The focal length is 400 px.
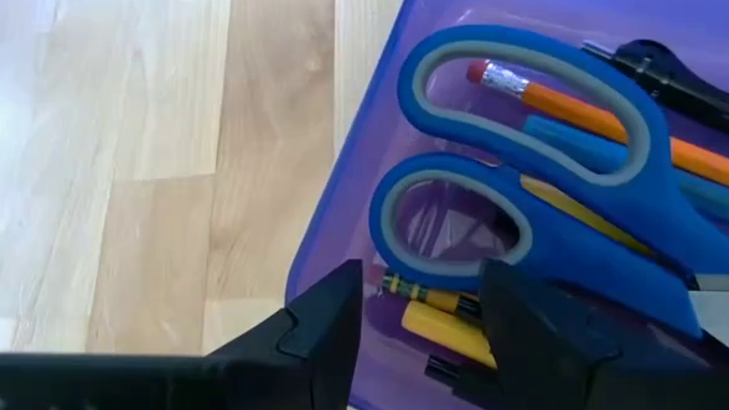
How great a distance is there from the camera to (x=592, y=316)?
0.069 metres

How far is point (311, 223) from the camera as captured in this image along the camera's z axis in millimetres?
143

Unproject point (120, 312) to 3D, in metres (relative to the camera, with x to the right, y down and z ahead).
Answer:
(-0.090, 0.040, 0.148)

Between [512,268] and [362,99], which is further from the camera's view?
[362,99]

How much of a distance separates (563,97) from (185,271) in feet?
0.462

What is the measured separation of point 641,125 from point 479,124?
0.039m

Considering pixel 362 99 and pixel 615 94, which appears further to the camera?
pixel 362 99

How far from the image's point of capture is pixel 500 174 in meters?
0.110

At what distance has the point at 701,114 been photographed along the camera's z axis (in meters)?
0.114

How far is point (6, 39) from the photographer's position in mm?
197

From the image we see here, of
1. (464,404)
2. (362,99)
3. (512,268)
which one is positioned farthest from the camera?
(362,99)

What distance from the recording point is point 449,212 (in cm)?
12.9

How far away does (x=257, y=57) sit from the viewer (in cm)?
16.6

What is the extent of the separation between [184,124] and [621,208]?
157 millimetres

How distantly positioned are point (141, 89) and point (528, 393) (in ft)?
0.597

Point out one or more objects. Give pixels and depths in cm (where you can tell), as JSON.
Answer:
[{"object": "orange pencil", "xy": [616, 123]}, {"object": "black pen", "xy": [691, 84], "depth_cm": 11.4}]

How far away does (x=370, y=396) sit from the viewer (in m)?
0.123

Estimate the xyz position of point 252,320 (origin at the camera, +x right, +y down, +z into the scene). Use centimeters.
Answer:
(-3.9, 4.0, 13.8)
